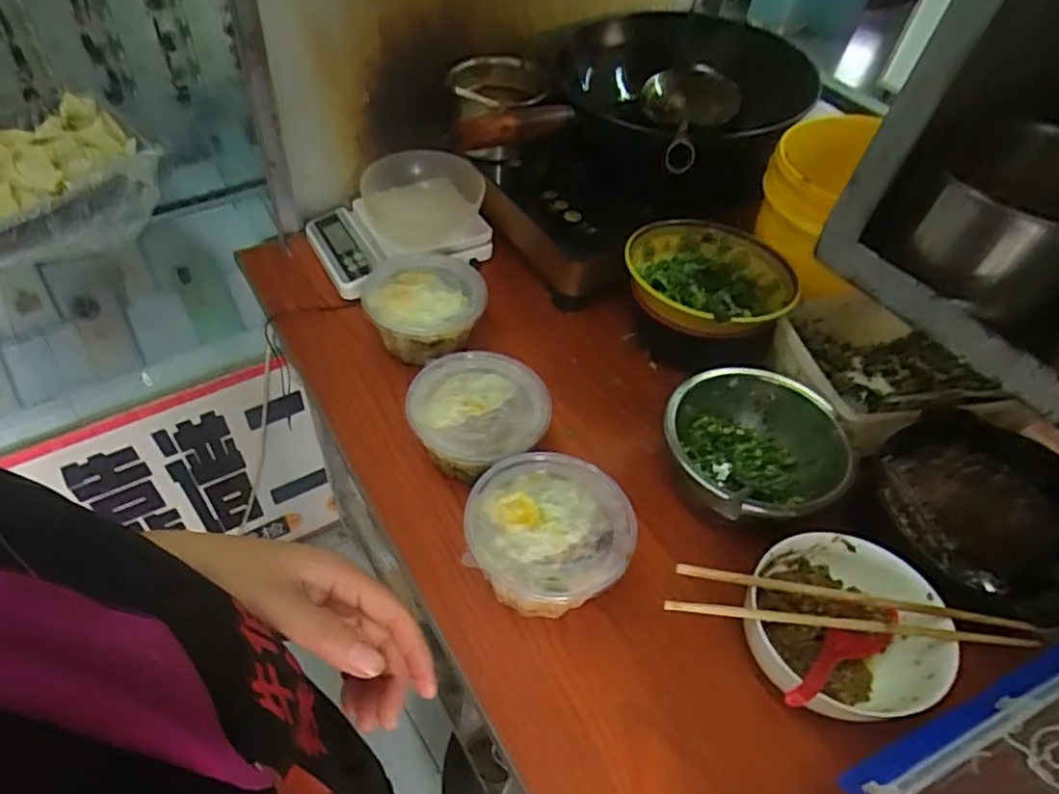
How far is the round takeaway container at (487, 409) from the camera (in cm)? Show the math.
Opposite edges: (420, 442), (537, 374)
Actual size ≈ 14.2 cm
Apparent size = √((537 - 420)² + (442 - 374)²) = 135 px
Focal length ≈ 650 px
Distance = focal length · actual size / apparent size = 650 · 14.2 / 135 = 68.4 cm
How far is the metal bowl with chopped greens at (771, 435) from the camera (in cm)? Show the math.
Opposite edges: (665, 443), (851, 443)
Actual size ≈ 18.5 cm
Apparent size = 851 - 665 = 186 px
Distance = focal length · actual size / apparent size = 650 · 18.5 / 186 = 64.7 cm
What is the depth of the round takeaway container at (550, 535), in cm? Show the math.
Opposite edges: (463, 534), (638, 534)
Actual size ≈ 15.8 cm
Apparent size = 638 - 463 = 175 px
Distance = focal length · actual size / apparent size = 650 · 15.8 / 175 = 58.7 cm
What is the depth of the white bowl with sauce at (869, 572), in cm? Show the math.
Opposite edges: (742, 626), (954, 626)
Actual size ≈ 17.8 cm
Apparent size = 954 - 742 = 212 px
Distance = focal length · actual size / apparent size = 650 · 17.8 / 212 = 54.6 cm
